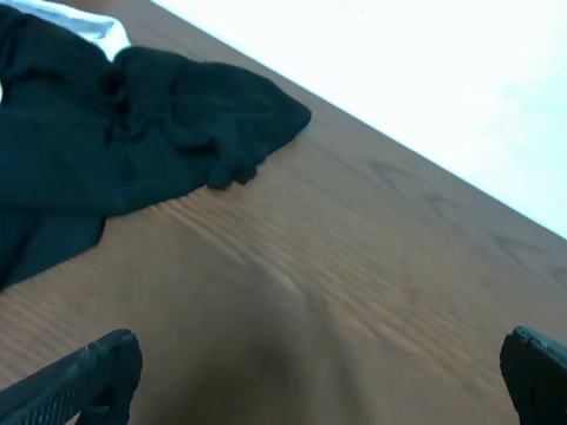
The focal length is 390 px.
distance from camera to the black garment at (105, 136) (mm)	319
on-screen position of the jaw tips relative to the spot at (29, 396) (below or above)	above
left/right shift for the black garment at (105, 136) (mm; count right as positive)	-182
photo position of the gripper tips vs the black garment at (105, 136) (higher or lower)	lower
